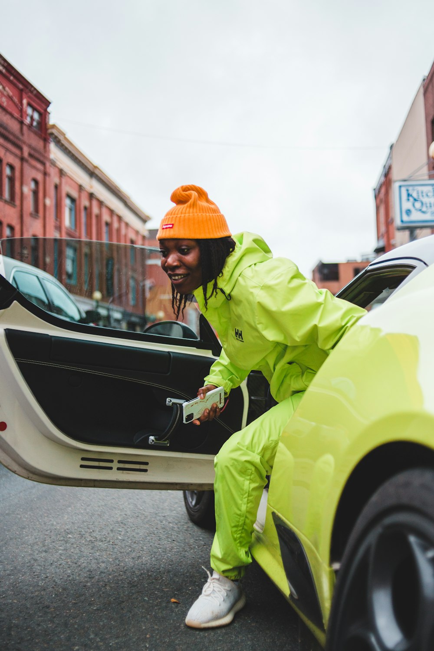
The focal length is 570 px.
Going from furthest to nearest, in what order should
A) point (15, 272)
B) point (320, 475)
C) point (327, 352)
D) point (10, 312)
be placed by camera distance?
point (15, 272), point (10, 312), point (327, 352), point (320, 475)

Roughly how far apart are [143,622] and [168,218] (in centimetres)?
164

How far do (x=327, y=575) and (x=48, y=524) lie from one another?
2.57 meters

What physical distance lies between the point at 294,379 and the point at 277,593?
1.06 metres

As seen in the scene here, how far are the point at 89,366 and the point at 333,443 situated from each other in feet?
5.38

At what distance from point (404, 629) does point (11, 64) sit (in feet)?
91.3

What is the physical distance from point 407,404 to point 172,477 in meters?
1.87

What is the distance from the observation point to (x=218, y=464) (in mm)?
2227

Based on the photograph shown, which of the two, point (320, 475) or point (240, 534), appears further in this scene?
point (240, 534)

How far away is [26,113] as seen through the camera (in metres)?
26.5

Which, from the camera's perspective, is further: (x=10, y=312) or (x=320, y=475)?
(x=10, y=312)

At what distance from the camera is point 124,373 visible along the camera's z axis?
2.83 metres

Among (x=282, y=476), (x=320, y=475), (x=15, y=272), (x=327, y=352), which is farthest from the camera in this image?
(x=15, y=272)

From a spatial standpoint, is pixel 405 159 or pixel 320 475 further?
pixel 405 159

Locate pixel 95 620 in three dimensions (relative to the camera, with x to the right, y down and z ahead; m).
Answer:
(-0.49, 1.19, 2.28)

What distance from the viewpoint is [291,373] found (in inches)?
90.4

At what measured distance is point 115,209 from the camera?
37.4 metres

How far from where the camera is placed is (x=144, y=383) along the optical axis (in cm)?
288

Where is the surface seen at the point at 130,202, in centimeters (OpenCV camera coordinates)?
(-601, -857, 3925)

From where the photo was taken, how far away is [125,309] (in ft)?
11.3

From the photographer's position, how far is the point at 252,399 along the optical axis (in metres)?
3.18

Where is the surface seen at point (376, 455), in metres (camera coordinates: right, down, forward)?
(0.37, 0.30, 1.30)

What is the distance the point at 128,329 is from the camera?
3.13 metres
